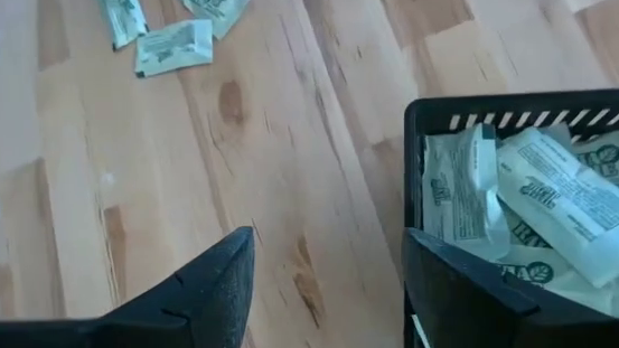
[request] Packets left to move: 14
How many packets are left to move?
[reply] 14 packets
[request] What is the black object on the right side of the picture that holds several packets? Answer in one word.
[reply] Basket
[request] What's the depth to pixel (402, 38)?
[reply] Approx. 8.6 inches.
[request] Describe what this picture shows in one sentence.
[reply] A gripper's two dark fingers are above a wooden surface, with a black basket of pale green printed packets on the right and a few small packets lying at the top left.
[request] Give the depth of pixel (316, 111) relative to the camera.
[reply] Approx. 8.8 inches.
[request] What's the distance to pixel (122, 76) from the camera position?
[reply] Approx. 10.3 inches.
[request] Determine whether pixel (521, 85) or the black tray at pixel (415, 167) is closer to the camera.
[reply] The black tray at pixel (415, 167).
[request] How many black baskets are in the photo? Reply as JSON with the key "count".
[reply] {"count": 1}
